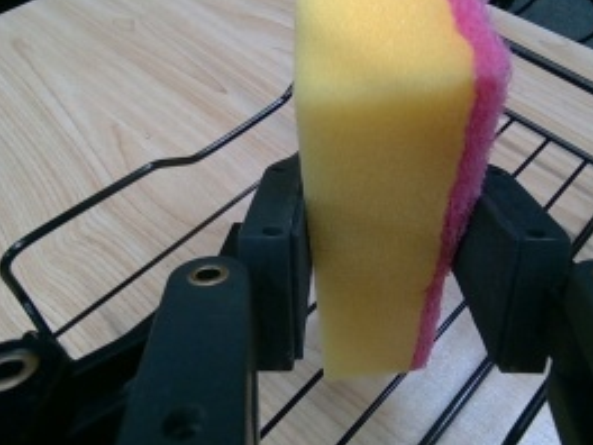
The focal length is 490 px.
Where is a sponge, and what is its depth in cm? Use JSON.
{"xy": [400, 55], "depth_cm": 5.7}
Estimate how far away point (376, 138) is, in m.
0.06
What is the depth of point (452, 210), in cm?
7.4
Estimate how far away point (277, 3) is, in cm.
33.7
